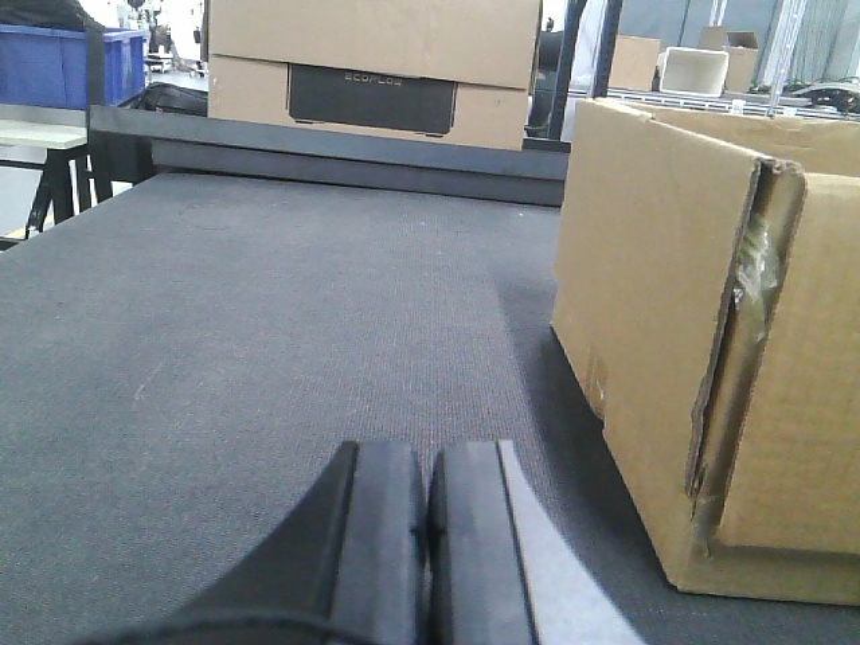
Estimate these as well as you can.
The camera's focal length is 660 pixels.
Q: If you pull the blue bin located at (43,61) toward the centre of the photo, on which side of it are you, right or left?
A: right
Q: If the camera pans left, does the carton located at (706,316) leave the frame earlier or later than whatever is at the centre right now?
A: earlier
